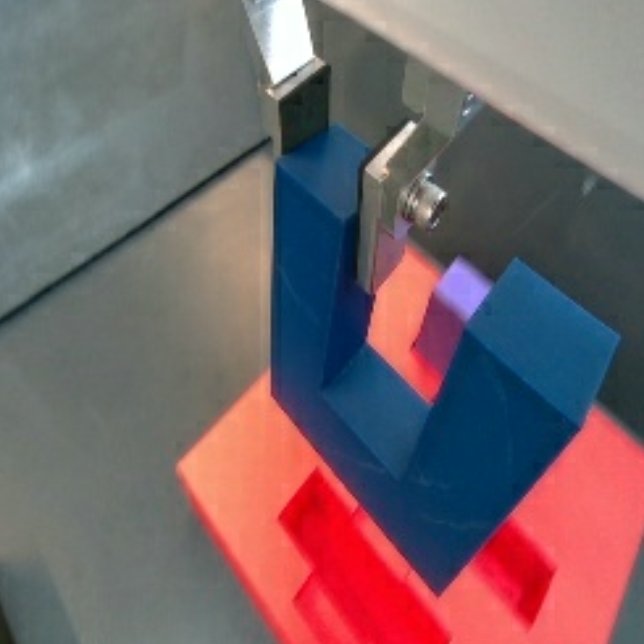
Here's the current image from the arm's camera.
the depth at the spot at pixel (85, 432) (cm)? Leave out the unit.
Answer:
32.1
Compute the depth of the spot at pixel (48, 40) in camera coordinates. In cm, please. Leave out the unit.
Answer:
38.0
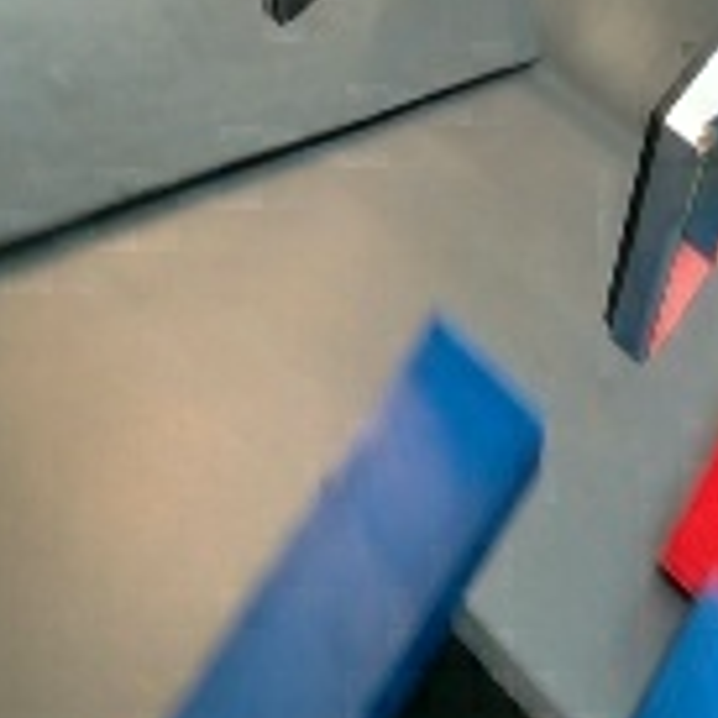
the depth at the spot at pixel (112, 18) (cm)? Leave out the unit.
Answer:
33.1
Compute the depth of the spot at pixel (133, 44) in camera coordinates. In cm, please. Leave out the unit.
Answer:
33.7
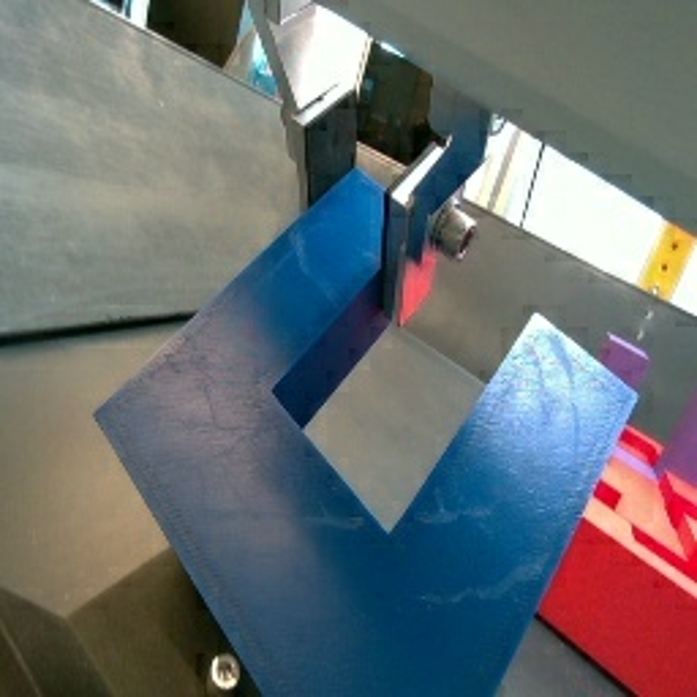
the depth at the spot at pixel (461, 494) (cm)? Leave out the unit.
Answer:
14.2
Compute the depth of the spot at pixel (257, 439) in camera coordinates. In cm, please. Leave out the unit.
Answer:
15.1
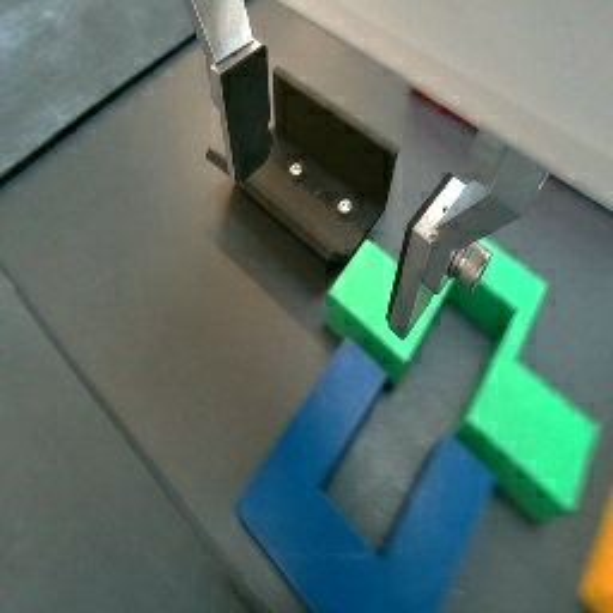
the depth at the spot at pixel (27, 29) (cm)? Leave out the unit.
Answer:
32.7
Compute the depth of the spot at pixel (355, 465) in camera coordinates. In cm, please. Leave out the unit.
Answer:
23.1
